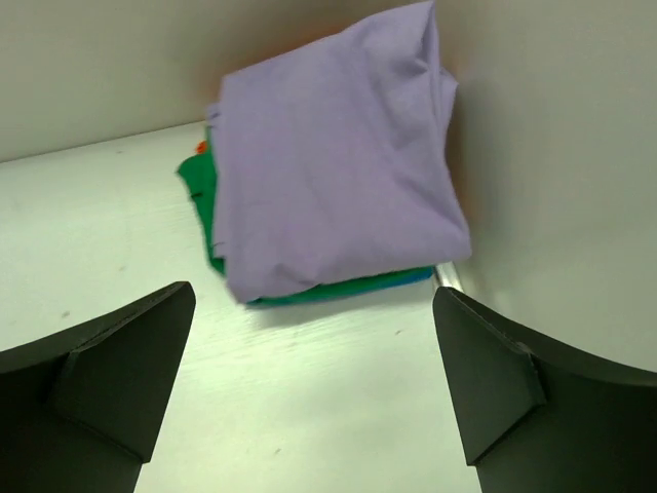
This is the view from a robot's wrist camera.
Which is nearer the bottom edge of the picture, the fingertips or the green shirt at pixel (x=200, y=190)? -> The fingertips are nearer the bottom of the picture than the green shirt at pixel (x=200, y=190).
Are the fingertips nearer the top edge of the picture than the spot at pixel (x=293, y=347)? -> Yes.
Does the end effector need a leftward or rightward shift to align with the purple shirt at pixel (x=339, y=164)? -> Should be right.
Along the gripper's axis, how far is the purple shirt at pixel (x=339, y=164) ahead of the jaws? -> Close to 21.4 centimeters.
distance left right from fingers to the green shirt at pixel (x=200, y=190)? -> 13.2 centimeters to the left or so.
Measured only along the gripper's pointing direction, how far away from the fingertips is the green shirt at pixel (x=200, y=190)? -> Roughly 23.9 centimeters ahead of the tips.
